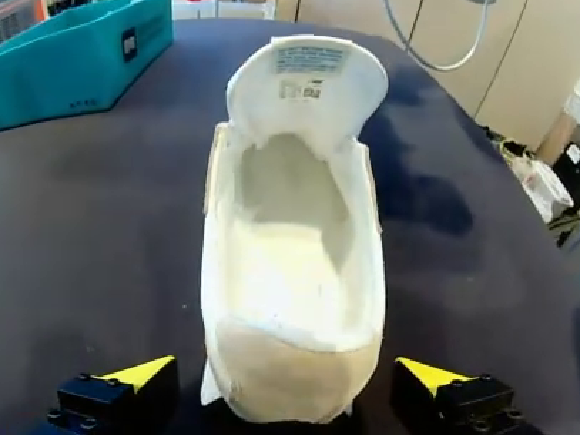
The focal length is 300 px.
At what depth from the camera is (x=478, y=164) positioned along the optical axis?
39.4 cm

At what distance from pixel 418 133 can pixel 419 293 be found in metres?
0.279

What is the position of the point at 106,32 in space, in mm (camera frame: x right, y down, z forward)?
(-246, -261, 297)

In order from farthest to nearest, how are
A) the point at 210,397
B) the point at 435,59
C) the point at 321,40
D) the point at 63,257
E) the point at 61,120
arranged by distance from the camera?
the point at 435,59 > the point at 61,120 > the point at 63,257 > the point at 210,397 > the point at 321,40

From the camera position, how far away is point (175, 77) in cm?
44.3

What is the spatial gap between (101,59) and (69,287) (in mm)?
308

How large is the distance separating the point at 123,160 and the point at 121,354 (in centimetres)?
21.1

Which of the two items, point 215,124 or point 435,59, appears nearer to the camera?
point 215,124

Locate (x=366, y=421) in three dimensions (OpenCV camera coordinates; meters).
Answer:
(0.051, 0.131, 0.159)

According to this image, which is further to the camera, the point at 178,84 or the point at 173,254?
the point at 178,84

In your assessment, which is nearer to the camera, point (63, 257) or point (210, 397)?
point (210, 397)

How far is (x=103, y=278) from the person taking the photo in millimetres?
200

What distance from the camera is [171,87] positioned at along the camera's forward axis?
0.416m

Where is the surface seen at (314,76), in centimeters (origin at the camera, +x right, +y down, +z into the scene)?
(1.2, -7.0, 13.8)

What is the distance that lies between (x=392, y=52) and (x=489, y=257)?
726 millimetres

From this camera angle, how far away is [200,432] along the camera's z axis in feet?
0.467

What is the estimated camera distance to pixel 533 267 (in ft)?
0.895

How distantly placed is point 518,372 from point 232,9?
6.200ft

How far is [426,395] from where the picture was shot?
7.0 centimetres

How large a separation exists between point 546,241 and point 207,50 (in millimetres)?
695

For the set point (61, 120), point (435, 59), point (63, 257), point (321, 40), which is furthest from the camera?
point (435, 59)

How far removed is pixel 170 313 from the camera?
192 mm

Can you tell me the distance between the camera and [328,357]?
0.075 meters
